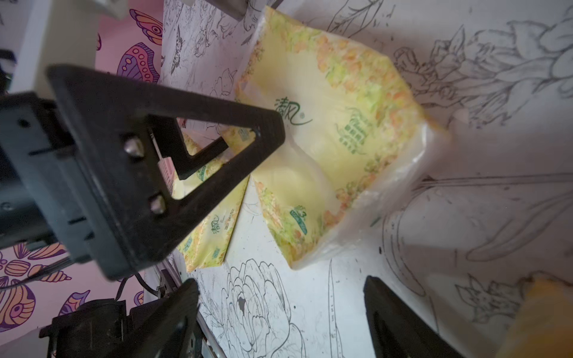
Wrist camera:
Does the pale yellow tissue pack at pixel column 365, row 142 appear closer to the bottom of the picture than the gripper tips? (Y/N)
N
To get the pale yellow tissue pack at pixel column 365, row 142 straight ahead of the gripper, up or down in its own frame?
up
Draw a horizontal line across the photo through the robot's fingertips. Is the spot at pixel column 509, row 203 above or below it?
above
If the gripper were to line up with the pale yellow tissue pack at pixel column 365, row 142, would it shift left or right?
right
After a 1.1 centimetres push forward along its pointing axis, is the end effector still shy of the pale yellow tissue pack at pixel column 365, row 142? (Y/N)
Y
